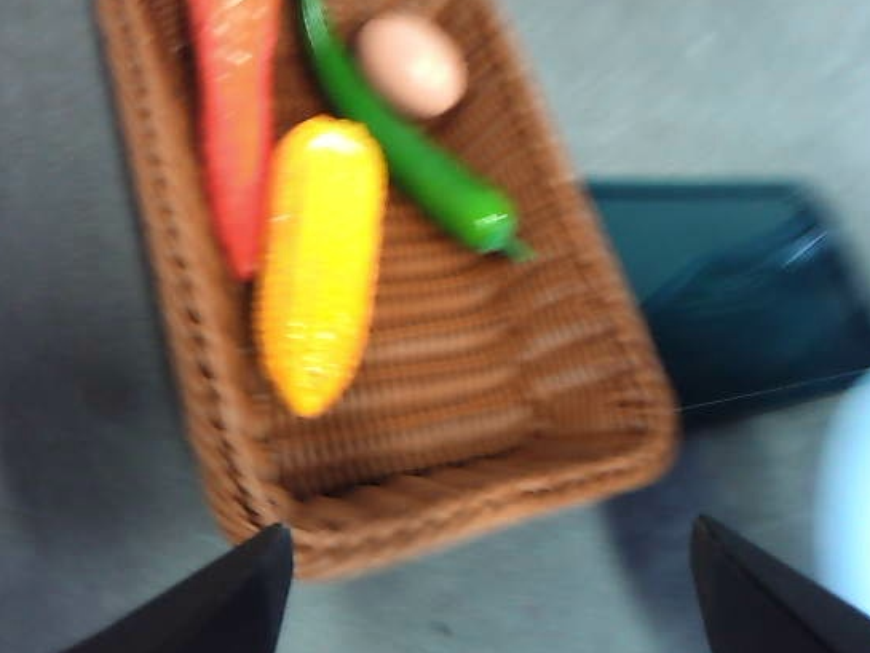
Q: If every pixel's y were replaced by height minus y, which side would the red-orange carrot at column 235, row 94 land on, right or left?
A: left
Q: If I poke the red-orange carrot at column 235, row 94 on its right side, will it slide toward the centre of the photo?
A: no
